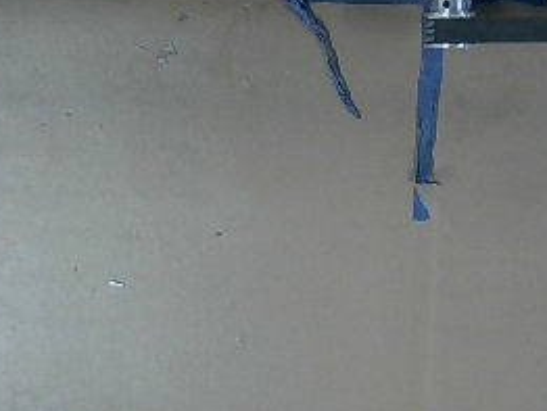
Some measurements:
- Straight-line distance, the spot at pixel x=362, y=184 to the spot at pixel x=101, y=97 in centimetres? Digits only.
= 12.4
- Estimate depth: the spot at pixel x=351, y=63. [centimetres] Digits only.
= 43.2
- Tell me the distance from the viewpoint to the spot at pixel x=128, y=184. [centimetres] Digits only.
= 44.3
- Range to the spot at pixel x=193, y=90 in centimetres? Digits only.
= 43.6
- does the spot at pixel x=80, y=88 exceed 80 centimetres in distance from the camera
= No.
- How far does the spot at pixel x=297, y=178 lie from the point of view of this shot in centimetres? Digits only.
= 44.1
